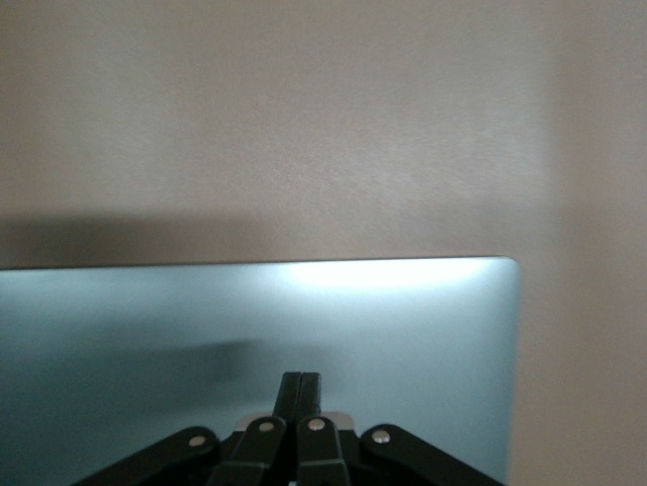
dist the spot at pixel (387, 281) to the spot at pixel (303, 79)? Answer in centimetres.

It's about 12.3 cm.

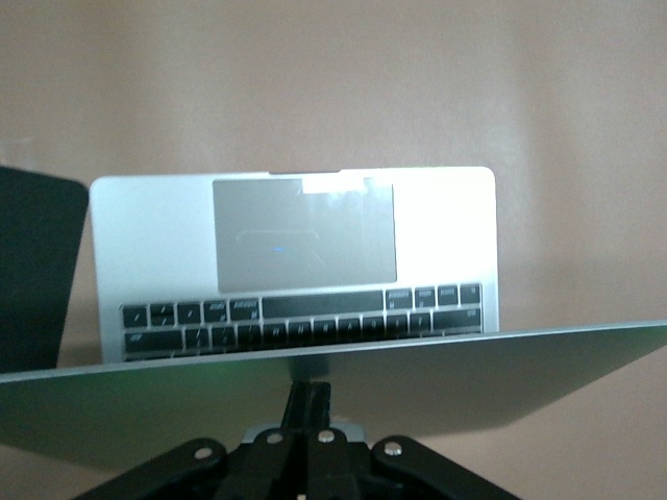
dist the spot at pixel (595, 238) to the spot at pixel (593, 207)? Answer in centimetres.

It's about 2.6 cm.

